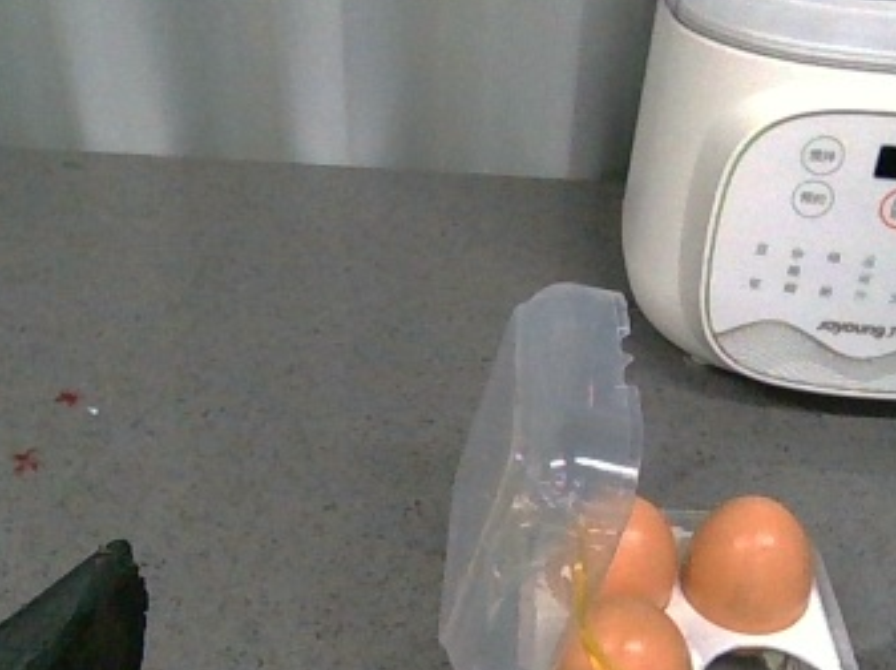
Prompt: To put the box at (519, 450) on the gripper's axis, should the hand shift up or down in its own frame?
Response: Down

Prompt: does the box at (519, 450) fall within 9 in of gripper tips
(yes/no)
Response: Yes

